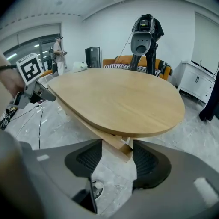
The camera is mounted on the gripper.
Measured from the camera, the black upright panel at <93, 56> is 214.6 centimetres away.
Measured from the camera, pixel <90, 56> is 212.2 centimetres away.
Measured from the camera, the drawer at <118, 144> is 8.7 centimetres away.
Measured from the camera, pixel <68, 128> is 62.0 centimetres away.
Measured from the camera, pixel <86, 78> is 32.6 centimetres away.
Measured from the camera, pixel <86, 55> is 211.4 centimetres away.
